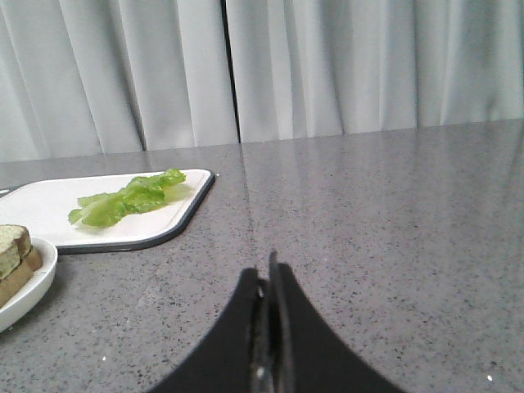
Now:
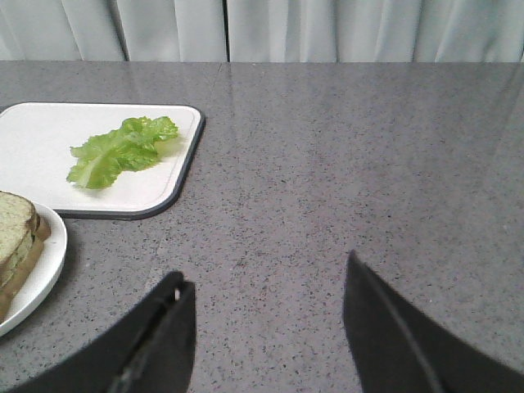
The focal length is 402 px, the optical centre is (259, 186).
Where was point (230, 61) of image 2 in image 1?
[241, 142]
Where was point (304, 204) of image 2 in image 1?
[319, 224]
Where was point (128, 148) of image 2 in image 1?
[135, 195]
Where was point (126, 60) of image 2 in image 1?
[144, 150]
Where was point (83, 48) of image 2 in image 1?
[104, 143]
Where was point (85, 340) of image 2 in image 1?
[60, 353]
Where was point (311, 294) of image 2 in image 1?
[333, 294]
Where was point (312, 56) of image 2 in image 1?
[319, 131]
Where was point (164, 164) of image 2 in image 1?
[171, 206]
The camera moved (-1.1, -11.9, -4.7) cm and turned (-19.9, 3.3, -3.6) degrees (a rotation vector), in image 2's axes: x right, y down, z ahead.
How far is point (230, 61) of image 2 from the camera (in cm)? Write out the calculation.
Same point in image 1: (241, 142)
Lens distortion: small
Without the rotation = (241, 142) rotated by (19.9, -3.3, 3.6) degrees = (222, -14)
Shift in y = -14 − 61 = -75 px
Pixels from centre = -14 − 186 = -200 px
Depth = (focal length × move down − pixels from centre × move ahead) ÷ shift = (402 × (-11.9) − (-200) × (-4.7)) ÷ (-75) = (-4783.8 − 940) ÷ (-75) = -5723.8 ÷ (-75) = 76.3 cm
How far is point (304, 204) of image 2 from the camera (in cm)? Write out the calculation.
Same point in image 1: (319, 224)
Lens distortion: small
Without the rotation = (319, 224) rotated by (19.9, -3.3, 3.6) degrees = (299, 85)
Shift in y = 85 − 204 = -119 px
Pixels from centre = 85 − 186 = -101 px
Depth = (focal length × move down − pixels from centre × move ahead) ÷ shift = (402 × (-11.9) − (-101) × (-4.7)) ÷ (-119) = (-4783.8 − 474.7) ÷ (-119) = -5258.5 ÷ (-119) = 44.2 cm
